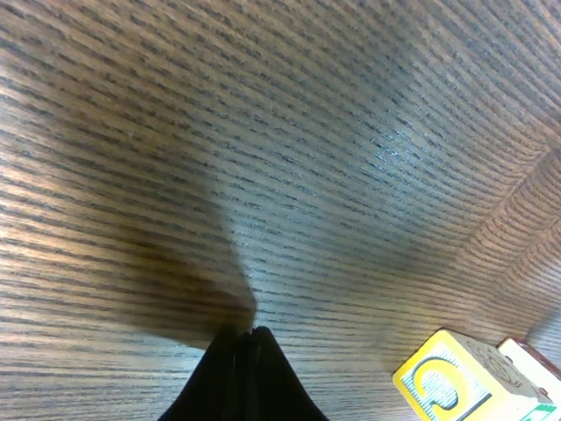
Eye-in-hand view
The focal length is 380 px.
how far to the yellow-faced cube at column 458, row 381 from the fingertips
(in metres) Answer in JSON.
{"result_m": 0.084}
